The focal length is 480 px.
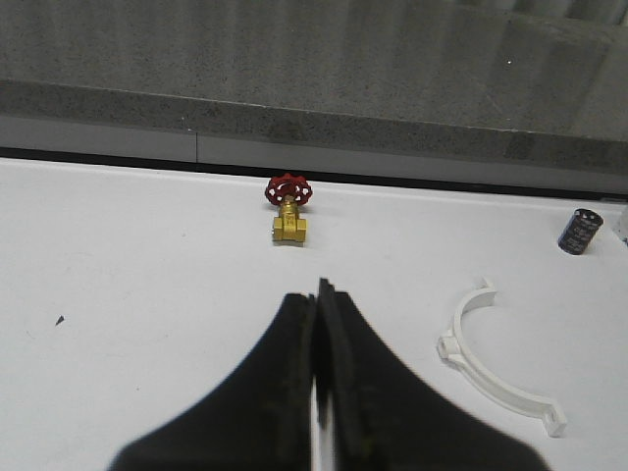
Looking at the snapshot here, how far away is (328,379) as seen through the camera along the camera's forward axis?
0.093 metres

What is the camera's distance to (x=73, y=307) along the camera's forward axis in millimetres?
401

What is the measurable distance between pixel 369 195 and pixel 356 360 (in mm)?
510

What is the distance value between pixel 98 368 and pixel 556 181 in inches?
22.35

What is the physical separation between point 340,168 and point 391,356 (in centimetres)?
51.7

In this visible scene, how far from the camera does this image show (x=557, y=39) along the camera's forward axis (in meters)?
0.900

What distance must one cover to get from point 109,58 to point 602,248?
616 mm

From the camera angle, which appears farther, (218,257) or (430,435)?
(218,257)

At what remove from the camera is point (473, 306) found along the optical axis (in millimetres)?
456

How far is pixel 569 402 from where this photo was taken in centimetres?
38.7

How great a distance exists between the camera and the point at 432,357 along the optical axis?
40.8 centimetres

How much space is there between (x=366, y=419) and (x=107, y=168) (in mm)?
564

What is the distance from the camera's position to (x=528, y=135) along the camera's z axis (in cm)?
56.7

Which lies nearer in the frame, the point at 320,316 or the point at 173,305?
the point at 320,316

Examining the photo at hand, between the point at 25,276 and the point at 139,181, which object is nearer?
the point at 25,276

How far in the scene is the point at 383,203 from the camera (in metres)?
0.579

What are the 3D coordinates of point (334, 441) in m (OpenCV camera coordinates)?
(0.003, 0.035, 0.075)

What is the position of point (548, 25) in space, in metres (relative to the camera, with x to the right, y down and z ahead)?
(0.469, -0.379, 0.977)

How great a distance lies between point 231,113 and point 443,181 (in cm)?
28.0

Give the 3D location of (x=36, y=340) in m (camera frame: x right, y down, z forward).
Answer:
(-0.214, 0.097, 0.373)

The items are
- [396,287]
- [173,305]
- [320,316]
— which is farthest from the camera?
[396,287]

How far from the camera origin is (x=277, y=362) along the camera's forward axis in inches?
3.34

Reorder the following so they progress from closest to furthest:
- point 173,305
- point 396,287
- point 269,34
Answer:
point 173,305 < point 396,287 < point 269,34
